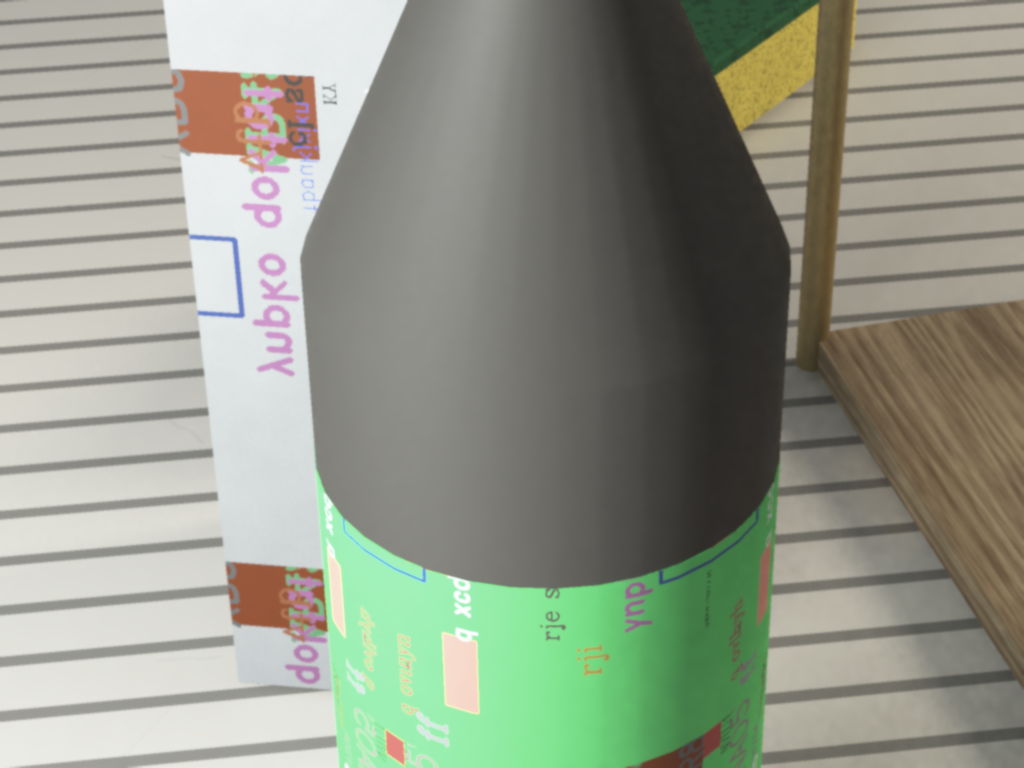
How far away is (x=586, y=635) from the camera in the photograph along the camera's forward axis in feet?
1.191

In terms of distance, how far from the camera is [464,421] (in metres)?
0.342

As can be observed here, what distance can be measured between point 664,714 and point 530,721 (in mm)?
22

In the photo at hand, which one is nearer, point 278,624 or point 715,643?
point 715,643

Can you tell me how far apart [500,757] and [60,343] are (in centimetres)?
33.7

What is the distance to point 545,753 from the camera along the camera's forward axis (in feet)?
1.236

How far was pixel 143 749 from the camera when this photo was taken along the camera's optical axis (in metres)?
0.545

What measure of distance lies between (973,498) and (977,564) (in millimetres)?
26

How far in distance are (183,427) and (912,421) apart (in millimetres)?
197

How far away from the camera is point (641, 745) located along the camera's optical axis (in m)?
0.380

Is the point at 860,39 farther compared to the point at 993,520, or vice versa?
the point at 860,39

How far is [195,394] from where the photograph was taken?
2.165ft

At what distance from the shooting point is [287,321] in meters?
0.500

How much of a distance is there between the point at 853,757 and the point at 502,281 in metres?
0.241

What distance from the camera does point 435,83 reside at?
33.3 cm

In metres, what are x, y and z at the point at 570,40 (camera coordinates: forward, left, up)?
(0.327, -0.008, 0.047)

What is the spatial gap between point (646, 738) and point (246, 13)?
168 mm

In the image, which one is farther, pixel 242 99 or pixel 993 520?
pixel 993 520

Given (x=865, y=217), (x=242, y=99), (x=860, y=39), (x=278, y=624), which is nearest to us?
(x=242, y=99)

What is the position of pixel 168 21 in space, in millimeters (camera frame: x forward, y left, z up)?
(462, 67, 71)

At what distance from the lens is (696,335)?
34.1 centimetres

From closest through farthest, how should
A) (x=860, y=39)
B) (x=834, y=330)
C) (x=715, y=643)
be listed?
(x=715, y=643) → (x=834, y=330) → (x=860, y=39)

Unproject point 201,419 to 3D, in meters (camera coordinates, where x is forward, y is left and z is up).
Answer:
(0.650, 0.085, -0.010)
